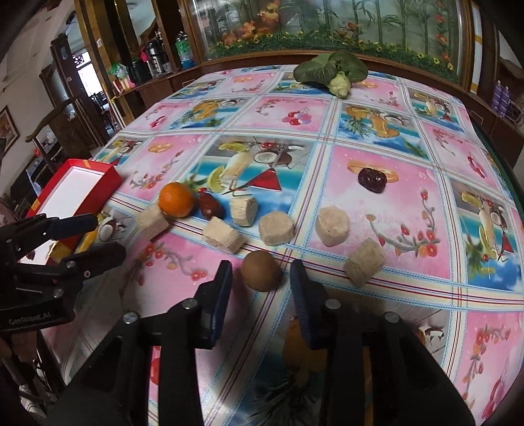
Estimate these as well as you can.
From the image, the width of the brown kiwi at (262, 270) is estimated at 2cm.
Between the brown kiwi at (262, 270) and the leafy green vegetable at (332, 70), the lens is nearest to the brown kiwi.
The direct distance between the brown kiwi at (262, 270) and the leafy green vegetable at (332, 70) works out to 34cm.
